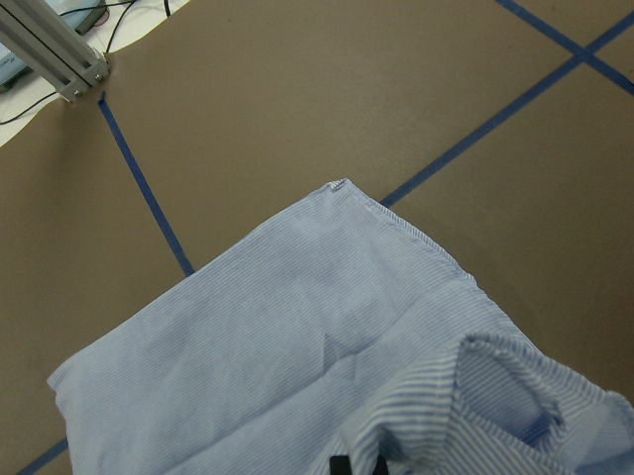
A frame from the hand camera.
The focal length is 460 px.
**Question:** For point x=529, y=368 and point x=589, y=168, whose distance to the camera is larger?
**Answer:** It would be point x=589, y=168.

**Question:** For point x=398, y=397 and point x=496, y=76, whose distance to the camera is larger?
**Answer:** It would be point x=496, y=76.

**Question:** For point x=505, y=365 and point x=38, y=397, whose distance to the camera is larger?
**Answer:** It would be point x=38, y=397.

